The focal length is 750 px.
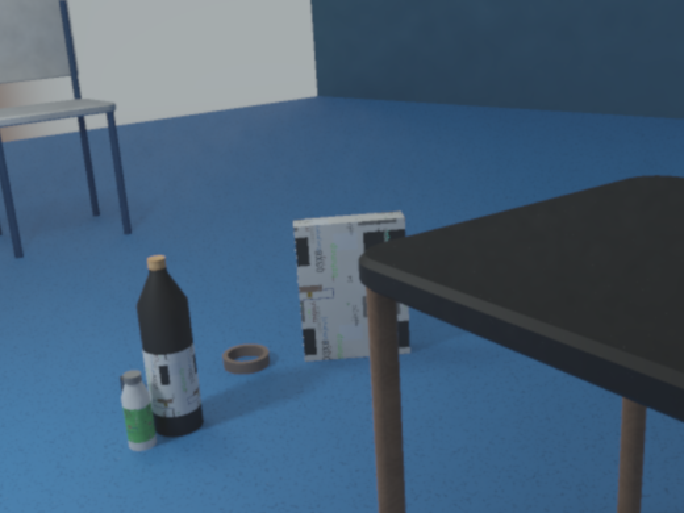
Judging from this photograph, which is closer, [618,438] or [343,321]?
[618,438]

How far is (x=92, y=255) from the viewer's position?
2.380 m

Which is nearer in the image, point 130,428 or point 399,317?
point 130,428

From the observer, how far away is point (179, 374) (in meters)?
1.252

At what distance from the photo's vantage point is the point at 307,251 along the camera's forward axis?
1474 millimetres

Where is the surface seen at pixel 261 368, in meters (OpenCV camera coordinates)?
(-0.163, 0.227, 1.512)

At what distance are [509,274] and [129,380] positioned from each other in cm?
79.5

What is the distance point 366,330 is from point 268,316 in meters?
0.341

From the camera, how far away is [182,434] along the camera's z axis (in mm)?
1282

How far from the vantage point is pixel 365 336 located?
153.8cm

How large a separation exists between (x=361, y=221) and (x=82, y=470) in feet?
2.215

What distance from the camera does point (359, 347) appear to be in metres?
1.545

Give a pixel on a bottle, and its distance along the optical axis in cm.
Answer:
(137, 412), 122.2 cm

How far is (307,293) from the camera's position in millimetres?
1500

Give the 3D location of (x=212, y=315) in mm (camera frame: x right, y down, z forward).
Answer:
(-316, 143, 1821)

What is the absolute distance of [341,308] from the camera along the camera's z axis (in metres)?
1.516

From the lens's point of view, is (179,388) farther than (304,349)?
No

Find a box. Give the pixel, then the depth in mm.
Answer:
(340, 284), 1501 mm

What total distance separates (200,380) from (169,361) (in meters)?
0.255
